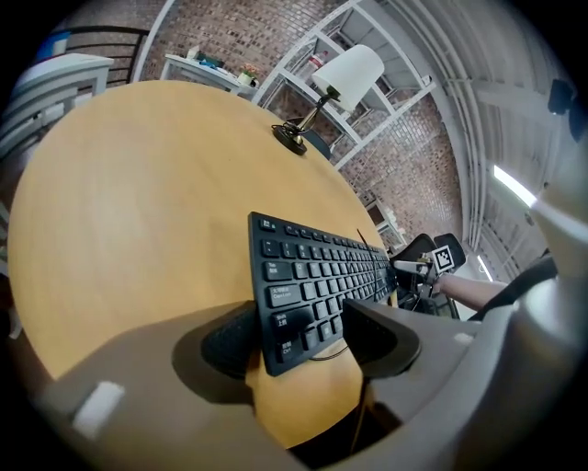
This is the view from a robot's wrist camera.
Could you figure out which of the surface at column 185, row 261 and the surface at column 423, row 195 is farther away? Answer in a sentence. It's the surface at column 423, row 195.
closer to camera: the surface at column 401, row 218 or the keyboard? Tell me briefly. The keyboard, it seems.
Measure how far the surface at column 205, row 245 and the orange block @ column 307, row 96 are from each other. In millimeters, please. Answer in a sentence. I can't spot any orange block.
